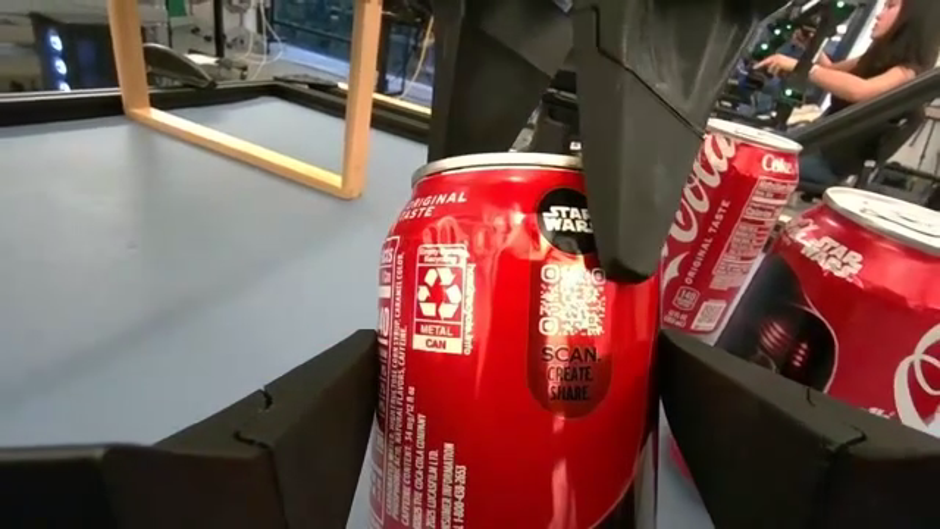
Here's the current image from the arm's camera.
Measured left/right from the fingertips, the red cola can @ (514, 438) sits 3 millimetres to the left.
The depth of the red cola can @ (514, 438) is 82 millimetres.
